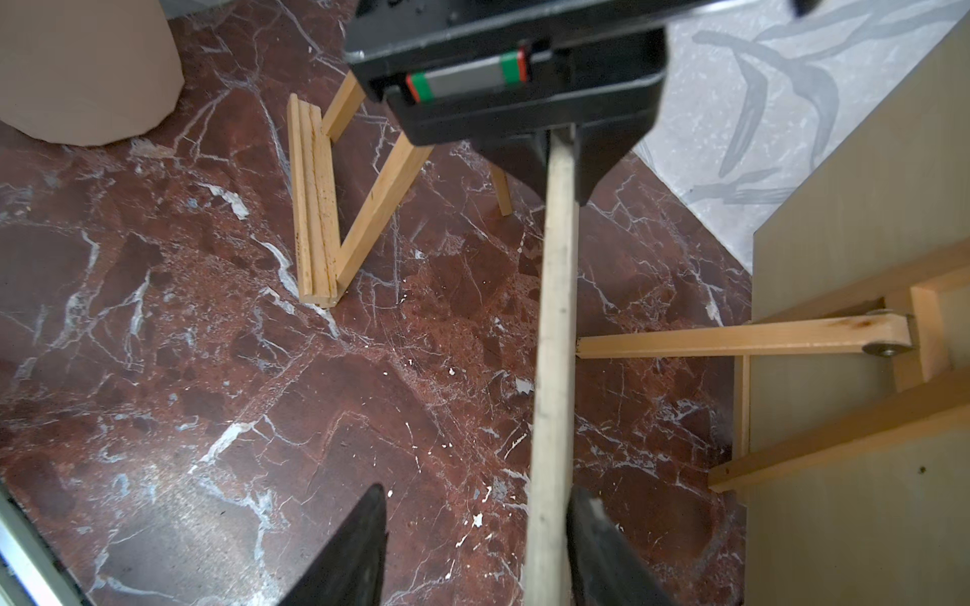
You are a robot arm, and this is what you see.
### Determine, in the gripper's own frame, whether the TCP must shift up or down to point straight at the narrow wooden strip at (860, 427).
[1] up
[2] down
[2]

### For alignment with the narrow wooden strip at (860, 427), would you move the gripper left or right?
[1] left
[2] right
[2]

